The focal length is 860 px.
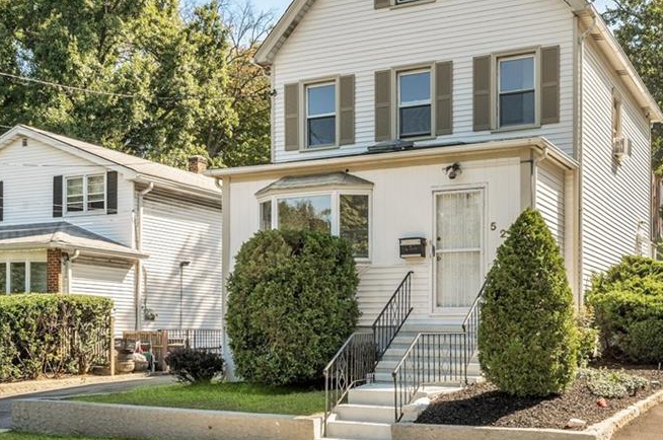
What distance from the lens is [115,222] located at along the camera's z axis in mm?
26205

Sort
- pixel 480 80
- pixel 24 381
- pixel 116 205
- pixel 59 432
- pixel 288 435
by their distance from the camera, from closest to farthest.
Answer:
pixel 288 435 < pixel 59 432 < pixel 480 80 < pixel 24 381 < pixel 116 205

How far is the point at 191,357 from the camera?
1514 centimetres

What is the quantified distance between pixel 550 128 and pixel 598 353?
441 centimetres

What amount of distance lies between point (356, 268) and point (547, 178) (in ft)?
11.8

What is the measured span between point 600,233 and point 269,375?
796 cm

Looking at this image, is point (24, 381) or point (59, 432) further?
point (24, 381)

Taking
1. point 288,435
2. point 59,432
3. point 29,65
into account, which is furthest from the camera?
point 29,65

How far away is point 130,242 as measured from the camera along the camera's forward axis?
2590 centimetres

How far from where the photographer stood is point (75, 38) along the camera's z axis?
35.1 meters

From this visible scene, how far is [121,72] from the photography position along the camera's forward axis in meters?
35.5

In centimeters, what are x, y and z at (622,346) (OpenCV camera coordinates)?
(463, 201, 1342)

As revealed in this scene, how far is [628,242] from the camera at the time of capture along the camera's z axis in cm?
2023

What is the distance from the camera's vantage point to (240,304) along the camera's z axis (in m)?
13.6

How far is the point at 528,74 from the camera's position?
1601 cm

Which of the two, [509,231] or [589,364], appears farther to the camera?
[589,364]

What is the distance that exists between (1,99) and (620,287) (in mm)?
28018

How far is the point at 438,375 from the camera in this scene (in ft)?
41.0

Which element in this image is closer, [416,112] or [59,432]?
[59,432]

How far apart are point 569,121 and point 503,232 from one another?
3.45m

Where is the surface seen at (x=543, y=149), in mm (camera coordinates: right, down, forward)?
(3398, -1126, 13497)

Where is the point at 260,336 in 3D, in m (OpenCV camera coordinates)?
(-1.09, 1.79, 13.47)

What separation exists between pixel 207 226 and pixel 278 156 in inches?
448
